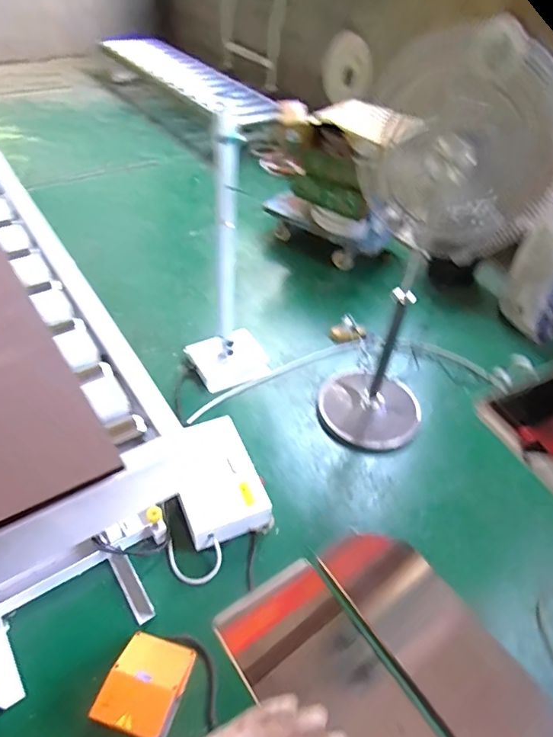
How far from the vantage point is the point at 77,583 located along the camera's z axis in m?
1.394

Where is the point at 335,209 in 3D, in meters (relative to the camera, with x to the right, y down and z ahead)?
(0.316, -0.847, 2.612)

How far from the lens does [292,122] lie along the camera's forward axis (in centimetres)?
252.5

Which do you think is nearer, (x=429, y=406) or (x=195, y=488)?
(x=195, y=488)

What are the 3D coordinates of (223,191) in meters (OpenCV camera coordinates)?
(-0.172, -0.568, 1.589)

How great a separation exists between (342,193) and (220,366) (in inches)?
47.85

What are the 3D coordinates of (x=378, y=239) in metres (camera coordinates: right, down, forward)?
(0.526, -0.661, 2.510)

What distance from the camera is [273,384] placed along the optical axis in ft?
6.590

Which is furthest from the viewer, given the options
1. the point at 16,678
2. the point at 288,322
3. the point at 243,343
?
the point at 288,322

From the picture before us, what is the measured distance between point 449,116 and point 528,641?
1.531 metres

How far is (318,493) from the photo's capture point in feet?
5.723

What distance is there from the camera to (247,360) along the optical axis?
2053 mm

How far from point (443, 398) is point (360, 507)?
0.576 m

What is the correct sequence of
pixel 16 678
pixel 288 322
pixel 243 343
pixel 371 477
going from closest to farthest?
pixel 16 678 < pixel 371 477 < pixel 243 343 < pixel 288 322

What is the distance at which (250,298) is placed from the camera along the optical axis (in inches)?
94.45

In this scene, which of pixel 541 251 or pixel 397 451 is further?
pixel 541 251

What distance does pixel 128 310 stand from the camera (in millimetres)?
2187

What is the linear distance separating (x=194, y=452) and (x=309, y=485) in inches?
18.73

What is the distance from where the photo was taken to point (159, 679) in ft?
3.754

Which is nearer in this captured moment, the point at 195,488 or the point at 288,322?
the point at 195,488

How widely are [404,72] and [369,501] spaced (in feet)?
4.343

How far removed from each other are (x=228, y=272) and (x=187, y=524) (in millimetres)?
1004

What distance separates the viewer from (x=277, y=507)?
66.43 inches
